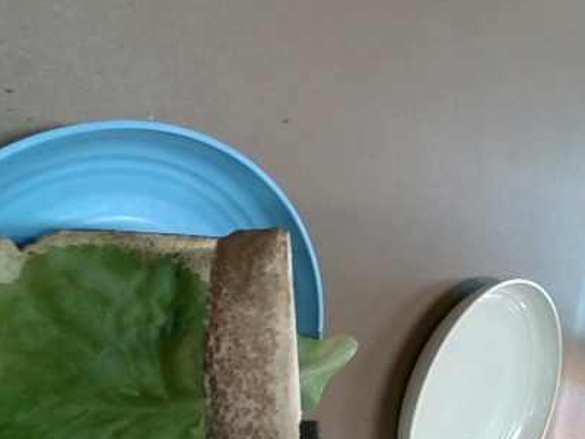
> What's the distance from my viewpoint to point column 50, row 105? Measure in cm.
22.5 centimetres
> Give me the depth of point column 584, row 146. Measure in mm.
507 millimetres
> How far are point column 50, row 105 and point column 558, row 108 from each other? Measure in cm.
40.2 centimetres
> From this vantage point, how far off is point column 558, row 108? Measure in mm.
468 millimetres
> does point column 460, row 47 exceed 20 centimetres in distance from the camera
yes
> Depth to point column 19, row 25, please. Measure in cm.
21.5 centimetres
